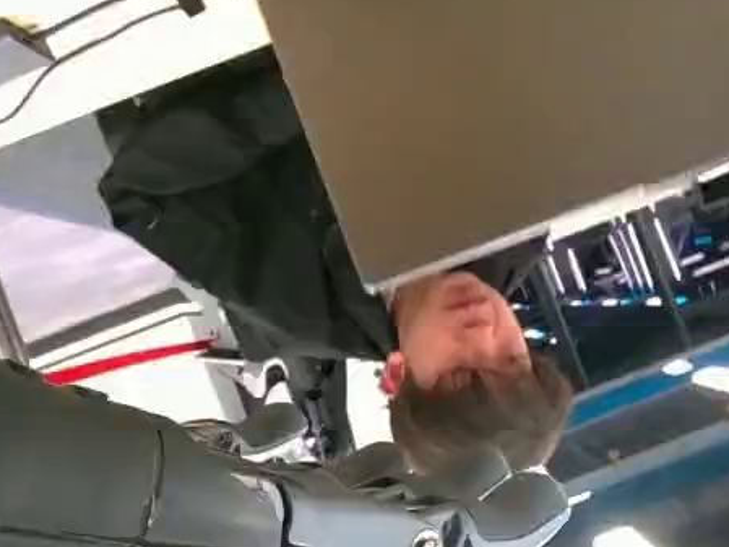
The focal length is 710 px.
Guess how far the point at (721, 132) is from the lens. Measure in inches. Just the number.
12
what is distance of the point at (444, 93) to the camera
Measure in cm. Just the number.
32
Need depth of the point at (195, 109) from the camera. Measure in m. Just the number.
0.88
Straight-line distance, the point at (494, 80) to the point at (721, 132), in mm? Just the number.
100
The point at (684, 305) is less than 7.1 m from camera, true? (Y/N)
Y
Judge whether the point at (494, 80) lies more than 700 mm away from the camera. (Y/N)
N
